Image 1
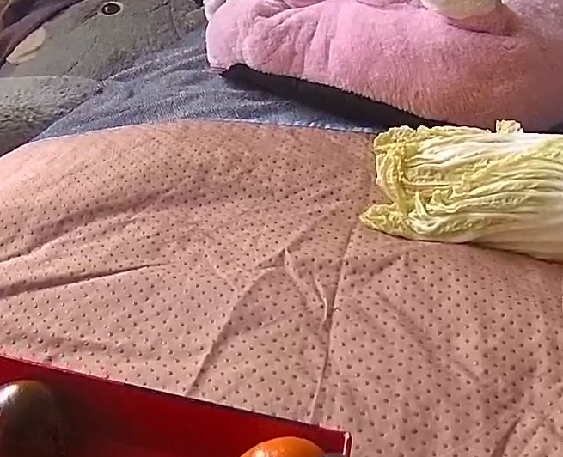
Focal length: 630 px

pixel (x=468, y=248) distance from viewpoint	389mm.
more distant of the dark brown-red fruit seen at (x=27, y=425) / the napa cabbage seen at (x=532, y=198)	The napa cabbage.
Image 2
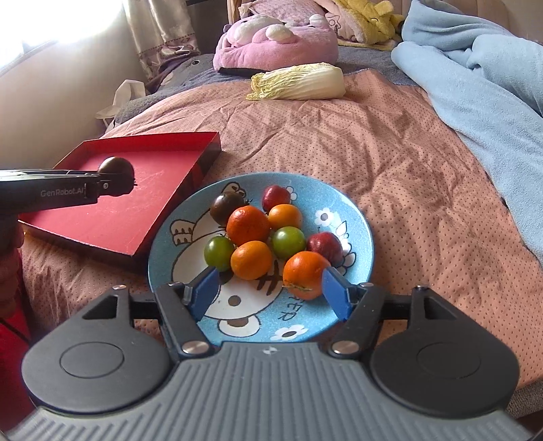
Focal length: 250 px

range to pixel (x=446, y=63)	341mm.
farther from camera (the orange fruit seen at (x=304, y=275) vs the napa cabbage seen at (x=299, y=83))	The napa cabbage.
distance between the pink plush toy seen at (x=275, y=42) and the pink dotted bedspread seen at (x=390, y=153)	428mm.
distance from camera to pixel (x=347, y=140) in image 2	345mm.
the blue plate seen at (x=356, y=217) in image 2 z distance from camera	230mm.
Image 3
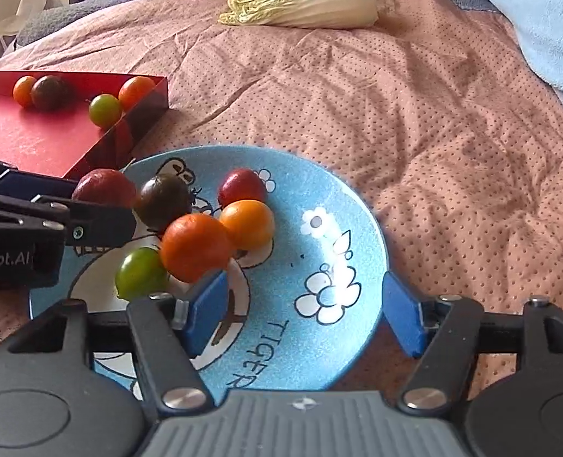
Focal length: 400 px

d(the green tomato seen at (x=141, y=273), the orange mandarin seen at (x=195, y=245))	35mm.
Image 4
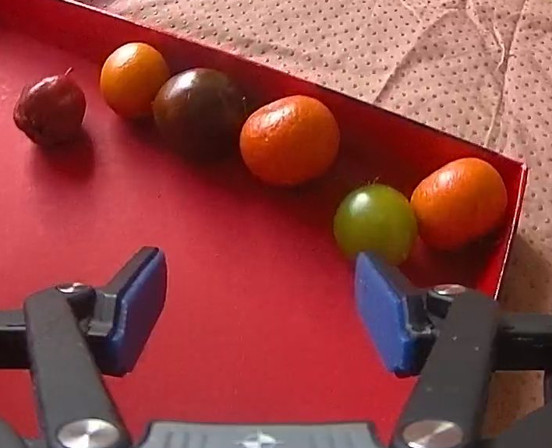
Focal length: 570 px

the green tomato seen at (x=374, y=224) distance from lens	209mm.
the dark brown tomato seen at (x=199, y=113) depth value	236mm.
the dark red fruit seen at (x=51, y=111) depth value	237mm.
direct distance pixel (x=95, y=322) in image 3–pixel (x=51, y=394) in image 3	31mm.
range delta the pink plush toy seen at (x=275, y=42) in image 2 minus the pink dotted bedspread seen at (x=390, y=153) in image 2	214mm.
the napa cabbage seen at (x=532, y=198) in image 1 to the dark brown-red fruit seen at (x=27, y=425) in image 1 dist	303mm.
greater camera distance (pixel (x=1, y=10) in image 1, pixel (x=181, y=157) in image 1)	Pixel (x=1, y=10) in image 1.
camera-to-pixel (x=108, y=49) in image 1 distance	1161mm.
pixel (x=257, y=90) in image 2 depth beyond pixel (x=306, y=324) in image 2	336mm.
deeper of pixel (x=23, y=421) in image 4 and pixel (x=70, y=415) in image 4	Pixel (x=23, y=421) in image 4.
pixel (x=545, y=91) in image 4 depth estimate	280mm.
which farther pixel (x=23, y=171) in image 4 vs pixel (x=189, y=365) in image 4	Pixel (x=23, y=171) in image 4.
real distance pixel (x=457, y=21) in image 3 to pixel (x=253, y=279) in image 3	404mm.
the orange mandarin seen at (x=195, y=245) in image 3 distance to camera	215mm.
